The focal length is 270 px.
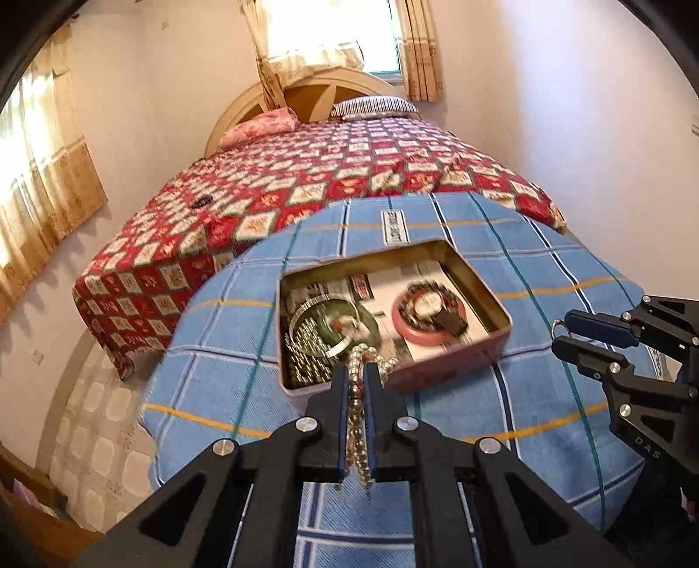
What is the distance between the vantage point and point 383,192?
1.706 feet

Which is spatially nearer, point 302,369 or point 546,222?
point 302,369

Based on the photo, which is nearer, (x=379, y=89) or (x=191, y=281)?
(x=191, y=281)

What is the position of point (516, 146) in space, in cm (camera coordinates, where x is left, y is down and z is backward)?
(-128.9, -121.3, -155.7)

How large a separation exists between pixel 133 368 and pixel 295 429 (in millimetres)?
1463

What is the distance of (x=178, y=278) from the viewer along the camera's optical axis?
1.914 ft

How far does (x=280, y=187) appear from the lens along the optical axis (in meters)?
0.622

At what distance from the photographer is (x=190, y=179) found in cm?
113.1

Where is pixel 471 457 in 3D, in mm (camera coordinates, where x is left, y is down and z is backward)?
(-36, 47, -65)

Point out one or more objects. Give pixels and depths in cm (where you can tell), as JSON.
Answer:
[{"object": "pink bangle", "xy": [420, 337]}, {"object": "silver bangle", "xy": [306, 315]}, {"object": "watch", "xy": [430, 308], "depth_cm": 26.4}, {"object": "red patterned cover", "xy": [306, 184], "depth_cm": 60.9}, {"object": "pearl bead strand", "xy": [358, 420]}, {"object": "open pink tin box", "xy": [441, 369], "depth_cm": 20.5}]

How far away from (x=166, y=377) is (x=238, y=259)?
0.218 m

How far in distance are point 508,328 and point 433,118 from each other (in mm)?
2391

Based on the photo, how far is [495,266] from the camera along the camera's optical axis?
31.4cm

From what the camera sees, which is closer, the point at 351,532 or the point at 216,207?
the point at 351,532

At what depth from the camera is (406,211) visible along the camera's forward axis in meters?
0.429

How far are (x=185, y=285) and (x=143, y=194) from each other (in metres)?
2.023

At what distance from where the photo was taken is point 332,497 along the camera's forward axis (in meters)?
0.160

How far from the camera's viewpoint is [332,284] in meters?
0.317
